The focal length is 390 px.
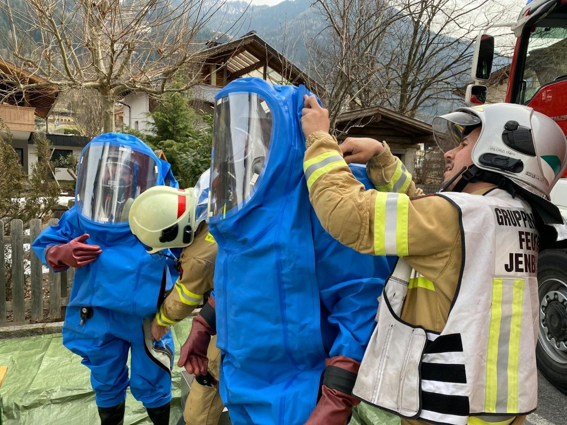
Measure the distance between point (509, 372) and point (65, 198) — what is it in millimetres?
22216

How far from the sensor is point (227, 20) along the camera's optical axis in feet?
18.5

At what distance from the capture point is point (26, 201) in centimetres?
643

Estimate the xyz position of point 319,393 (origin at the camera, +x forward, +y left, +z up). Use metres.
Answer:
(1.42, -0.13, -0.66)

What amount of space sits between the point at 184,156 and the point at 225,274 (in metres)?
5.82

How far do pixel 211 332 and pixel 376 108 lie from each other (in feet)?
19.2

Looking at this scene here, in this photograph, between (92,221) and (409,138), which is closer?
(92,221)

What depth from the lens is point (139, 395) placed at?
2660mm

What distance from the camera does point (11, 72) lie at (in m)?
5.48

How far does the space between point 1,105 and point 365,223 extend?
6546 mm

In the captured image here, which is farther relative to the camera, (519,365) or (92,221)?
(92,221)

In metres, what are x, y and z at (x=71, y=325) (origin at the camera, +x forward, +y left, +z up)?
(2.57, 1.39, -0.74)

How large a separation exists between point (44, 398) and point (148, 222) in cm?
223

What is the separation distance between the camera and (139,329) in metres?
2.54

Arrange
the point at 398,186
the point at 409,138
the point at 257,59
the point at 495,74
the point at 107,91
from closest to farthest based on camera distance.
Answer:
1. the point at 398,186
2. the point at 107,91
3. the point at 409,138
4. the point at 495,74
5. the point at 257,59

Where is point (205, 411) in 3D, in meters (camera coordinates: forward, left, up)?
(2.23, 0.45, -1.13)

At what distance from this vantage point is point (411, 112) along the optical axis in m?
15.8

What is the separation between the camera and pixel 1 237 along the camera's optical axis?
4.78m

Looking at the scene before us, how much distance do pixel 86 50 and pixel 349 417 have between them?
6592 millimetres

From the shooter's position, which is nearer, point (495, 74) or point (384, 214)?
point (384, 214)

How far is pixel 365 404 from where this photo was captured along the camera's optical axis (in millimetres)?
3199

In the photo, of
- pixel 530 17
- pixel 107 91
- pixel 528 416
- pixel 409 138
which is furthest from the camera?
pixel 409 138

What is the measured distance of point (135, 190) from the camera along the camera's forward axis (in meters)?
2.64
